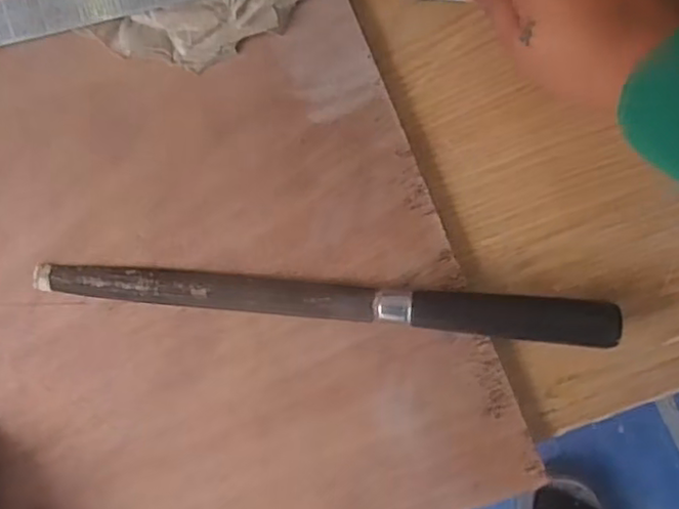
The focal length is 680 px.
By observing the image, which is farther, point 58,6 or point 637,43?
point 58,6

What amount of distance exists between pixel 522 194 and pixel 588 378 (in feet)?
0.364

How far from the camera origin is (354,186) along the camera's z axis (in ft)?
1.305

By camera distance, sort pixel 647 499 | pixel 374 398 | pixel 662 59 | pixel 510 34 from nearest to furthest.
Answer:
pixel 662 59 → pixel 510 34 → pixel 374 398 → pixel 647 499

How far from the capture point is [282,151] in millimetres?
399

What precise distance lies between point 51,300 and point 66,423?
7.2 cm

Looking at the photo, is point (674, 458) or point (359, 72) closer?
point (359, 72)

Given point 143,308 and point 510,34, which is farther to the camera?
point 143,308

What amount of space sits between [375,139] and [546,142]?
0.102 meters

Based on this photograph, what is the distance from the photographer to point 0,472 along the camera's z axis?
390mm

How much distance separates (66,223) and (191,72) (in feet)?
0.386

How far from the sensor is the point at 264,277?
1.306 feet

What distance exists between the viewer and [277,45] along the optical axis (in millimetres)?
400

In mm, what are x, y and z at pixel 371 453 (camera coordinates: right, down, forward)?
(17, 110, 390)

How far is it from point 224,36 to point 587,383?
29.1 centimetres

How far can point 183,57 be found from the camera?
39.8 cm

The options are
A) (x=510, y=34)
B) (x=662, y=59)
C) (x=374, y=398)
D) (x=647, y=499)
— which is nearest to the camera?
(x=662, y=59)

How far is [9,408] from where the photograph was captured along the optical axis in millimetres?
402

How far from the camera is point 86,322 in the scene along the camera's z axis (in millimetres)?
401

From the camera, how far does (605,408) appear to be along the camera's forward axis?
397 mm

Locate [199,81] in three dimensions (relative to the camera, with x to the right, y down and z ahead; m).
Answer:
(-0.085, -0.105, 0.401)

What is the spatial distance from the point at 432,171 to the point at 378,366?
0.119m

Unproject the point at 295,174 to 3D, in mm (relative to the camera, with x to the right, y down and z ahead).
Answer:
(-26, -47, 398)
